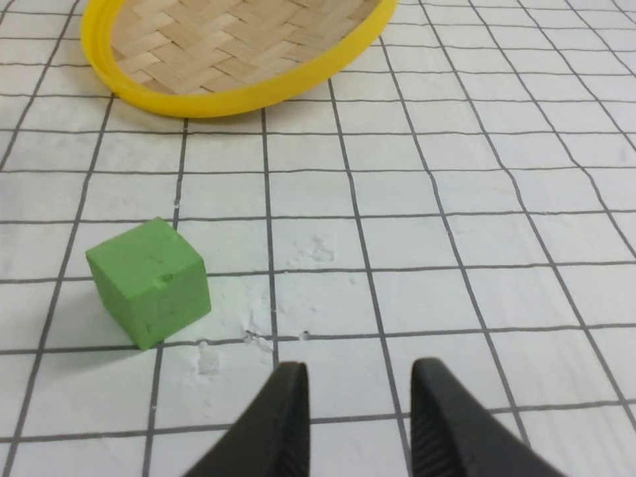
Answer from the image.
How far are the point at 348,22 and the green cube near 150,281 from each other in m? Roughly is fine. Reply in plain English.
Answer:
Around 0.26m.
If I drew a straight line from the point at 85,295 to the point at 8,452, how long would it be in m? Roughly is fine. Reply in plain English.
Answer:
Around 0.07m.
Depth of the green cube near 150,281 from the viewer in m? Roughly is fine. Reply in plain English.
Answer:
Maybe 0.23m.
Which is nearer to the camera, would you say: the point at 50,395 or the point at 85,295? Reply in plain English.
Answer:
The point at 50,395 is closest.
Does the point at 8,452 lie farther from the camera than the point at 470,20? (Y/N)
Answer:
N.
